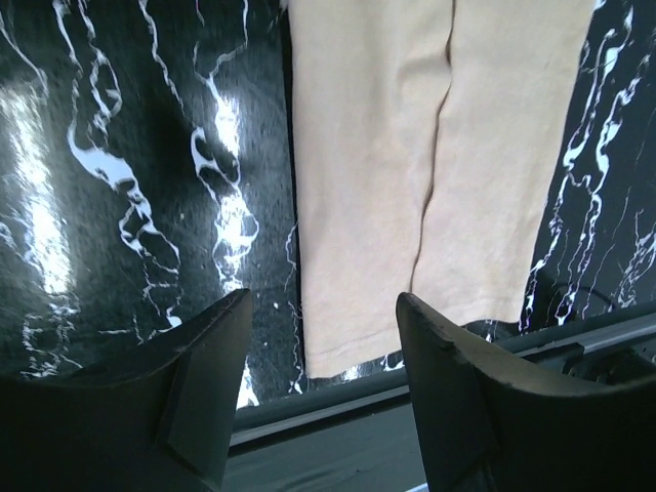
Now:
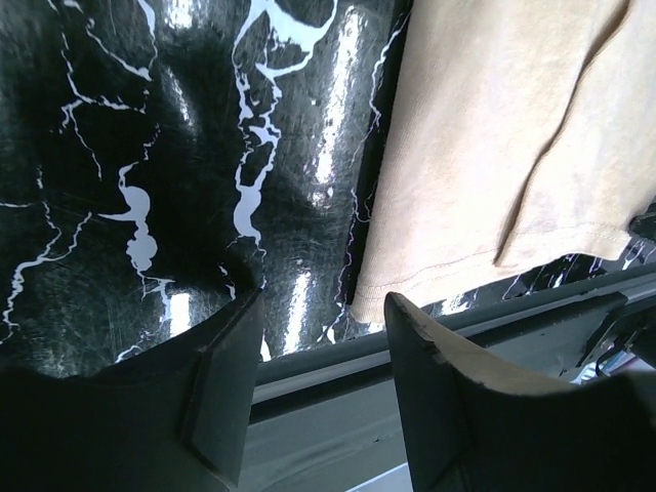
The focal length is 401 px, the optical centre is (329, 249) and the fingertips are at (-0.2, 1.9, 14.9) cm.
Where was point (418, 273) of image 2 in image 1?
[344, 343]
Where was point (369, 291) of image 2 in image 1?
[311, 357]
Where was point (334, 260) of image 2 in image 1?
[288, 341]
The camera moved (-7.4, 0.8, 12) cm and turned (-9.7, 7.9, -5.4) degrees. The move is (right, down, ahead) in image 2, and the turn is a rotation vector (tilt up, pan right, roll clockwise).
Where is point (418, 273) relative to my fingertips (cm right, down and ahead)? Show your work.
Same point in image 1: (344, 343)
Lens distortion: small
Corrected for the turn = (344, 343) rotated by (9.7, -7.9, 5.4) degrees = (283, 272)
Shift in x = 283 − 418 = -135 px
Pixels from centre = 283 − 329 = -46 px
Depth = (focal length × move right − pixels from centre × move ahead) / shift = (401 × (-7.4) − (-46) × 12) / (-135) = (-2967.4 − (-552)) / (-135) = -2415.4 / (-135) = 17.9 cm
Right of the camera = (x − centre x) × depth / focal length = (418 − 329) × 17.9 / 401 = 4.0 cm
Down from the camera = (y − centre y) × depth / focal length = (273 − 249) × 17.9 / 401 = 1.1 cm
From the fingertips = (right, down, depth) − fingertips = (4.0, 1.1, 17.9) − (-0.2, 1.9, 14.9) = (4.2, -0.8, 3.0) cm
Between the fingers? no
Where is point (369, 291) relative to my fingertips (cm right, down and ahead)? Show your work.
Same point in image 1: (311, 357)
Lens distortion: small
Corrected for the turn = (311, 357) rotated by (9.7, -7.9, 5.4) degrees = (249, 283)
Shift in x = 249 − 369 = -120 px
Pixels from centre = 249 − 329 = -80 px
Depth = (focal length × move right − pixels from centre × move ahead) / shift = (401 × (-7.4) − (-80) × 12) / (-120) = (-2967.4 − (-960)) / (-120) = -2007.4 / (-120) = 16.7 cm
Right of the camera = (x − centre x) × depth / focal length = (369 − 329) × 16.7 / 401 = 1.7 cm
Down from the camera = (y − centre y) × depth / focal length = (291 − 249) × 16.7 / 401 = 1.7 cm
From the fingertips = (right, down, depth) − fingertips = (1.7, 1.7, 16.7) − (-0.2, 1.9, 14.9) = (1.9, -0.2, 1.8) cm
Between the fingers? maybe
